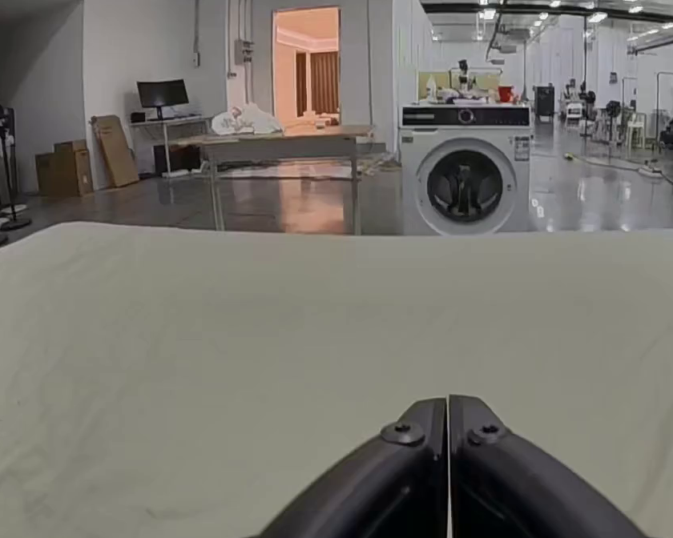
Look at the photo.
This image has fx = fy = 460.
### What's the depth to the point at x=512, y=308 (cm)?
That's 62.4 centimeters.

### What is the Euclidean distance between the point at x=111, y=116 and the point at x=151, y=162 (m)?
I'd say 0.952 meters.

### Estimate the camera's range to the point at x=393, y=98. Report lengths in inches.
It's about 252.4 inches away.

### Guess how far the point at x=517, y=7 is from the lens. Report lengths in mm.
Its depth is about 6217 millimeters.

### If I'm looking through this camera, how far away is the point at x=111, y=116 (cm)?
I'd say 520.0 centimeters.

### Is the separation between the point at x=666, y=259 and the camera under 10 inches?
no

